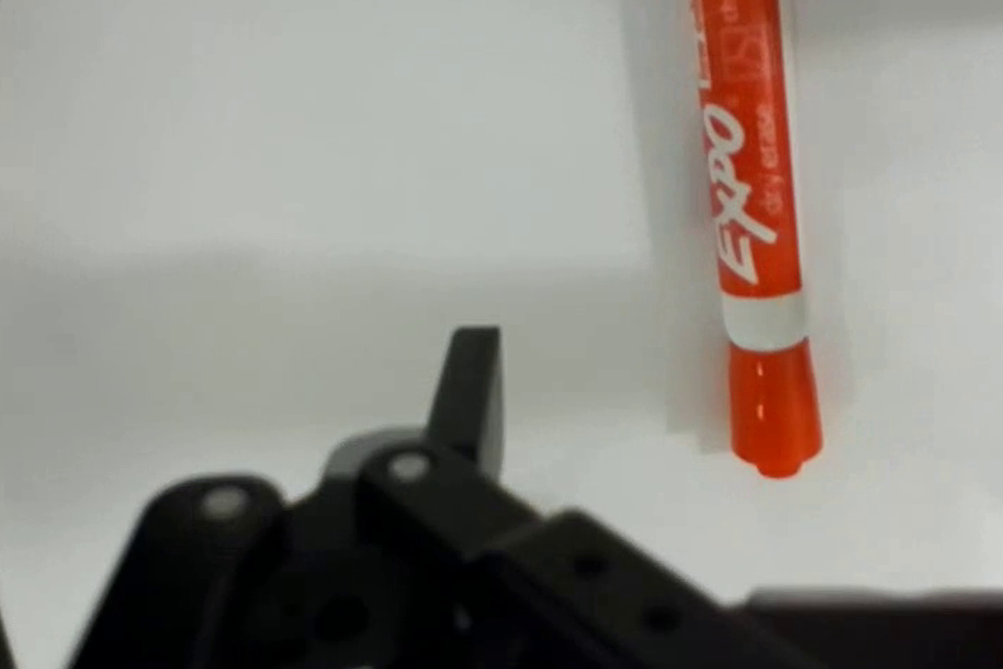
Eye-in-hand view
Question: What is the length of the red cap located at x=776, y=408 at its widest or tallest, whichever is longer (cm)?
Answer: 2.7 cm or so.

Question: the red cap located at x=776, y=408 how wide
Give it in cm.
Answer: Close to 1.8 cm.

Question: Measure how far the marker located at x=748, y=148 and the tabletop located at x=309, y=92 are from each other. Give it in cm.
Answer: About 8.5 cm.

